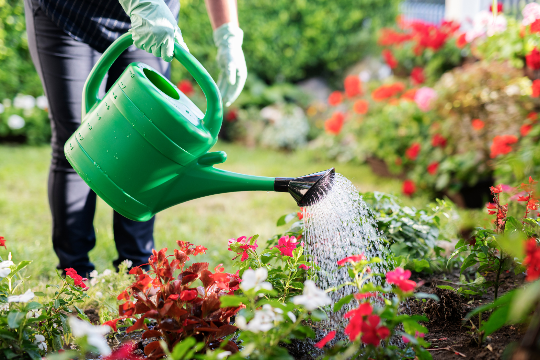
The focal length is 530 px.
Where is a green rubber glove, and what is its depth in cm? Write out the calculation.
Position in the image: (230, 62)
Opposite edges: (228, 22), (232, 101)
Apparent size = √((232 − 228)² + (101 − 22)²) = 79 px
Real size ≈ 21.6 cm
Distance = focal length × real size ÷ apparent size = 530 × 21.6 ÷ 79 = 144.9 cm
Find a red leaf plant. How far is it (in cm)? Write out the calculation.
Position in the image: (179, 301)
Opposite edges: (120, 293), (239, 309)
Apparent size = √((239 − 120)² + (309 − 293)²) = 120 px
Real size ≈ 22.3 cm
Distance = focal length × real size ÷ apparent size = 530 × 22.3 ÷ 120 = 98.5 cm
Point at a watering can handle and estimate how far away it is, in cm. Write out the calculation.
Position in the image: (179, 56)
Opposite edges: (93, 67), (221, 95)
Apparent size = √((221 − 93)² + (95 − 67)²) = 131 px
Real size ≈ 26.8 cm
Distance = focal length × real size ÷ apparent size = 530 × 26.8 ÷ 131 = 108.4 cm
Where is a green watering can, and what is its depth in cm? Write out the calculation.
Position in the image: (161, 141)
Opposite edges: (83, 110), (316, 199)
Apparent size = √((316 − 83)² + (199 − 110)²) = 249 px
Real size ≈ 51.5 cm
Distance = focal length × real size ÷ apparent size = 530 × 51.5 ÷ 249 = 109.6 cm
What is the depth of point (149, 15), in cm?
111.6
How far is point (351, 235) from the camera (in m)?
1.173
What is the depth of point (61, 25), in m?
1.284
